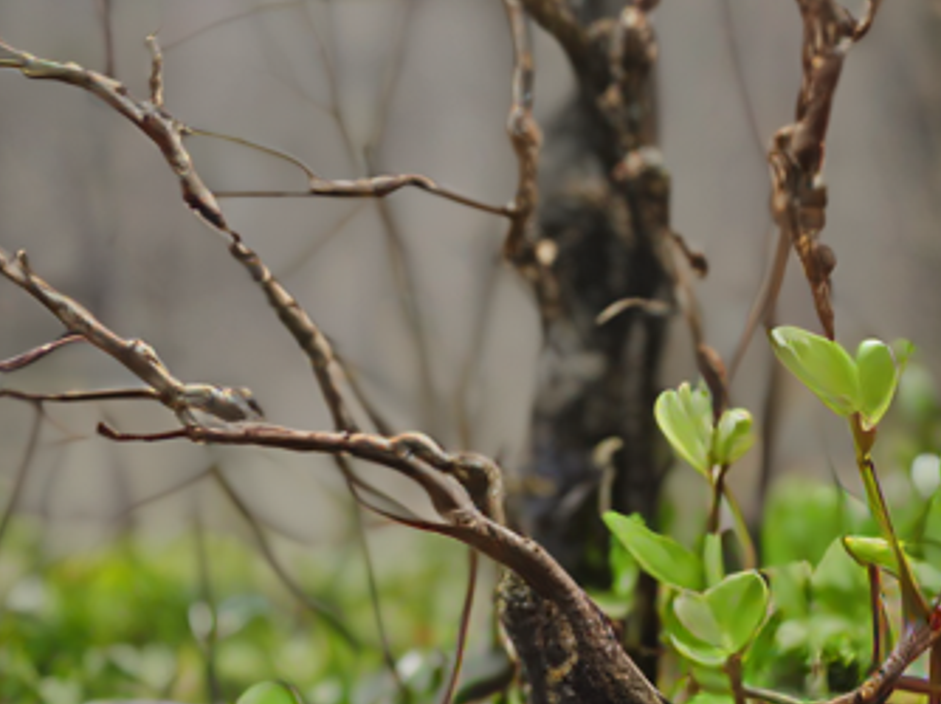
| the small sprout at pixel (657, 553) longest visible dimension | 2.8 cm |
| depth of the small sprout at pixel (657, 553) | 40.7 cm |
